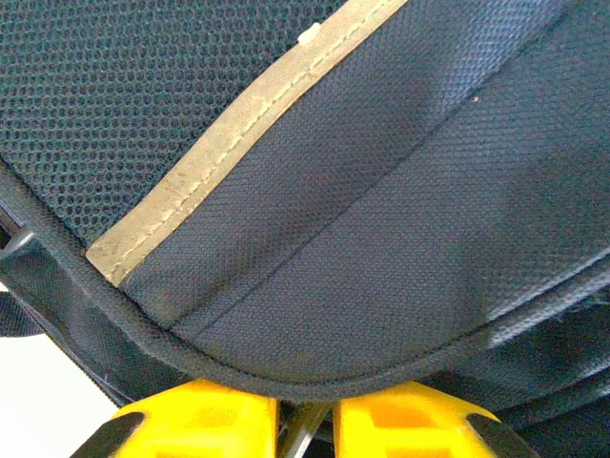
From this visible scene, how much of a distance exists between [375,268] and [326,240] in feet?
0.040

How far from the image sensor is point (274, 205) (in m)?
0.085

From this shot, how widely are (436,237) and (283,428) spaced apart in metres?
0.052

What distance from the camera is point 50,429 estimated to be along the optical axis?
0.177 m

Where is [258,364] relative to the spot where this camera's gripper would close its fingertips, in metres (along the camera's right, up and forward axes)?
(-0.010, 0.009, -0.016)

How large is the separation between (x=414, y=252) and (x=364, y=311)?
16mm

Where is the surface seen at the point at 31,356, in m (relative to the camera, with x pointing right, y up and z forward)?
(-0.134, -0.061, 0.182)

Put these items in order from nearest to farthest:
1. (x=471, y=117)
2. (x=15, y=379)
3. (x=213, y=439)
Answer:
(x=213, y=439), (x=471, y=117), (x=15, y=379)

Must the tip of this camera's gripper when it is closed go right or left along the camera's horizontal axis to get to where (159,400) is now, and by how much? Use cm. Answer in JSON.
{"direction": "left", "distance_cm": 2.7}

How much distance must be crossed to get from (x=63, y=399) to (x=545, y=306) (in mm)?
205

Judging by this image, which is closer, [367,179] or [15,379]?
[367,179]

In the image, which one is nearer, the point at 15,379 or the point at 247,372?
the point at 247,372

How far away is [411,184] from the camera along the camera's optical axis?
3.15 inches

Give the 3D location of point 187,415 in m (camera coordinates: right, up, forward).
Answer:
(-0.021, -0.032, 0.066)

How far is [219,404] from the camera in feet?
0.227

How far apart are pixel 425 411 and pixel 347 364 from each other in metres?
0.016

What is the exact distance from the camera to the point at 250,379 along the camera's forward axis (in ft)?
0.248

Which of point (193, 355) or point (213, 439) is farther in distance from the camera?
point (193, 355)

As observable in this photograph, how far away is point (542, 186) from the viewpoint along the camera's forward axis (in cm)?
7.2

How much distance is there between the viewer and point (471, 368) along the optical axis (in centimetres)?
9.1

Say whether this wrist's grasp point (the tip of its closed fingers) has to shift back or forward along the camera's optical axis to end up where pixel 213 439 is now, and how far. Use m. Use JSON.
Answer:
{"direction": "back", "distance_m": 0.035}

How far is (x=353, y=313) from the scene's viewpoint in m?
0.076

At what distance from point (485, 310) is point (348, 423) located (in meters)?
0.032

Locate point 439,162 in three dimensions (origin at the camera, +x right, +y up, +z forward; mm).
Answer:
(29, 15, 79)

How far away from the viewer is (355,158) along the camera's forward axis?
8.3cm

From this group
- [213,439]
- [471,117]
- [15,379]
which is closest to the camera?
[213,439]

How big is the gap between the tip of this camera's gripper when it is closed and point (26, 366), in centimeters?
16.6
